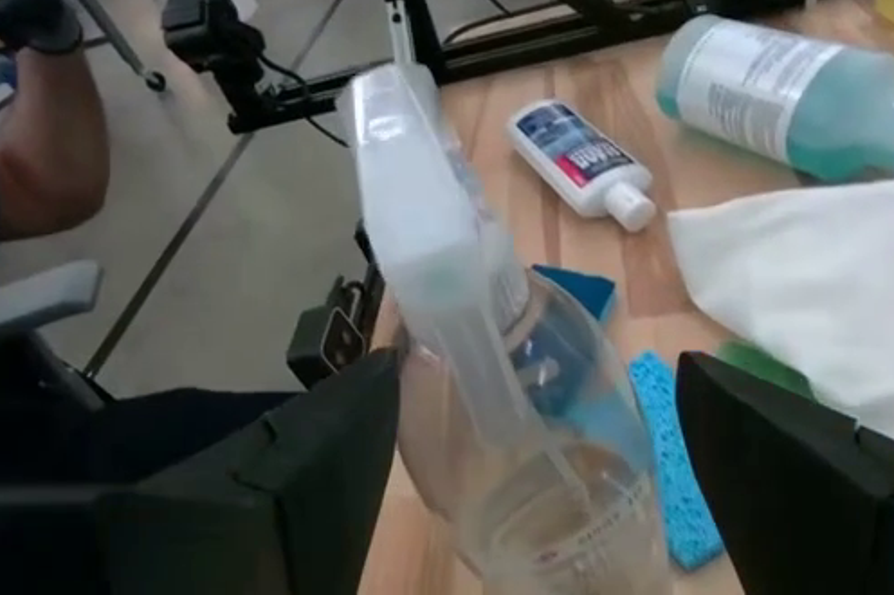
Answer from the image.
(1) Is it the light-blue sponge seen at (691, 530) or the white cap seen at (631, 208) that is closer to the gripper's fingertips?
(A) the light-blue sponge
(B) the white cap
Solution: (A)
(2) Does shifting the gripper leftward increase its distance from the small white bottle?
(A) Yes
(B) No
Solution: (A)
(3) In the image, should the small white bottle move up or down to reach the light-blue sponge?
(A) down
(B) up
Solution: (A)
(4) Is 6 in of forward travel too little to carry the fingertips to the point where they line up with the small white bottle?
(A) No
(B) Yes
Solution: (B)
